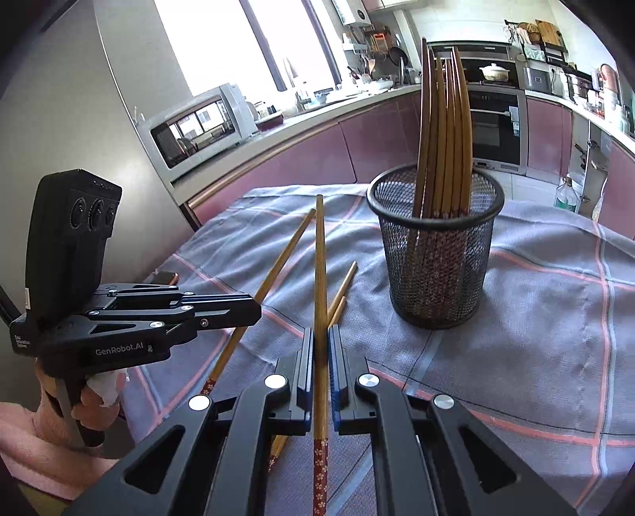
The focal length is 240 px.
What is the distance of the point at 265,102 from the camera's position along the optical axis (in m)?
1.192

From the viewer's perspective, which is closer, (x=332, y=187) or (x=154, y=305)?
(x=154, y=305)

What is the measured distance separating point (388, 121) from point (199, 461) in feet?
5.210

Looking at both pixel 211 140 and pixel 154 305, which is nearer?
pixel 154 305

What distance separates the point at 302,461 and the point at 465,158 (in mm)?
234

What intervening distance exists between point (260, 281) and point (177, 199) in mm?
450

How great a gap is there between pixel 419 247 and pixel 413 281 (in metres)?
0.032

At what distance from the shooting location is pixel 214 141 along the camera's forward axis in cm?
71.5

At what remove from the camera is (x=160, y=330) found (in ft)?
0.321

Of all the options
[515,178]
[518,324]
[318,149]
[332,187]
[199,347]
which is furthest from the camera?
[515,178]

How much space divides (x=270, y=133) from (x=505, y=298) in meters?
0.791

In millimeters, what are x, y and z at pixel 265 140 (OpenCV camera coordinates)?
(-171, -430, 683)

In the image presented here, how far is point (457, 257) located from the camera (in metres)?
0.122

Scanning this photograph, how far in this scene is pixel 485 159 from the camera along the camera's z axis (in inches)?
64.17

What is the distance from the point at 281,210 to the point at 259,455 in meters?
0.367

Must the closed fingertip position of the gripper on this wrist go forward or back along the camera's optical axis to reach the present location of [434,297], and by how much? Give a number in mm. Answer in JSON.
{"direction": "forward", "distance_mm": 22}

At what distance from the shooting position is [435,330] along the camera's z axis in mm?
169

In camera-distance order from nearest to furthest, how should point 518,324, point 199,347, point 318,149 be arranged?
point 518,324 < point 199,347 < point 318,149

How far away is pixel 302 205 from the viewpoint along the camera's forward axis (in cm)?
37.5

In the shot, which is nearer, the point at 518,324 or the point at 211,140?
the point at 518,324

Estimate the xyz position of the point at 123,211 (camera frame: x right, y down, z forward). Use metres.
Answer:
(-0.409, -0.132, 0.374)

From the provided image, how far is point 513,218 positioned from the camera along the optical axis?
20.7 cm

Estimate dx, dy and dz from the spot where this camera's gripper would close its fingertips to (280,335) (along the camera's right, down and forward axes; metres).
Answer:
(-0.035, 0.017, 0.081)

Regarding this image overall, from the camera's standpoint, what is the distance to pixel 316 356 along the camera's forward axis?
11.5cm

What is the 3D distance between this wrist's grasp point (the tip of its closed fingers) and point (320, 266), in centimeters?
5.2

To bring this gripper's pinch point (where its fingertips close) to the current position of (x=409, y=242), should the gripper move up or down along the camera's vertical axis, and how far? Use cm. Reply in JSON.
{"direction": "up", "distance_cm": 5.5}

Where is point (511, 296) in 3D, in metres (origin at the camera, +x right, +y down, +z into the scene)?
(0.163, 0.018, 0.159)
